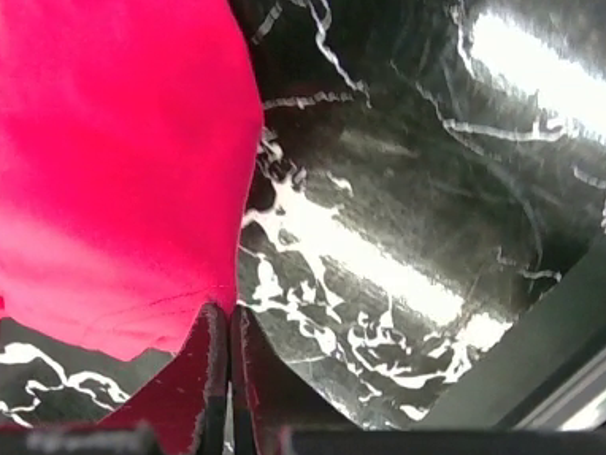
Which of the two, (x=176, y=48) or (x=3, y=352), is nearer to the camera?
(x=176, y=48)

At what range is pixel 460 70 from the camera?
0.697 feet

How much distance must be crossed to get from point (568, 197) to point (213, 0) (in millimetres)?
139

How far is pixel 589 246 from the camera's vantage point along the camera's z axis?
22.9 centimetres

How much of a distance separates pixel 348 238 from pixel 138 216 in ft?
0.29

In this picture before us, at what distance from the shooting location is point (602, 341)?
0.24m

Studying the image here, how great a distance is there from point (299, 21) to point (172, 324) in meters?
0.11

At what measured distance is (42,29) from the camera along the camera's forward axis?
0.714ft

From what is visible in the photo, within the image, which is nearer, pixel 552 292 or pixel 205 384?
pixel 205 384

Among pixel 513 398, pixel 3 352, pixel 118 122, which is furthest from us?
pixel 3 352

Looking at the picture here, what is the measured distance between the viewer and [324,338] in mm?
265

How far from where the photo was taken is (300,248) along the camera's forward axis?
0.25 meters

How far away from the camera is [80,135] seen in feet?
0.66

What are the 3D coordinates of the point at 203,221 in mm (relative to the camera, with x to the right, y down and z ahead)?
(-31, -2, 191)

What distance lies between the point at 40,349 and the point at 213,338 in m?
0.22

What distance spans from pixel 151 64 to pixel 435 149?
10.3cm

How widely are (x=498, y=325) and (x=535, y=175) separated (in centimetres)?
6.2

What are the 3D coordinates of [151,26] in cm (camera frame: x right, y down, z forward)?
(-5.2, -6.9, 21.1)

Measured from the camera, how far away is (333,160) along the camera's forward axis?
9.16 inches

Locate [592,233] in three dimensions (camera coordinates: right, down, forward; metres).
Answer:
(0.100, 0.002, 0.227)

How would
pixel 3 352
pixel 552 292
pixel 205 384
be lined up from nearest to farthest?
pixel 205 384 → pixel 552 292 → pixel 3 352

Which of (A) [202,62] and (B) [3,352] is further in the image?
(B) [3,352]

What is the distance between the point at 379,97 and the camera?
0.724 feet
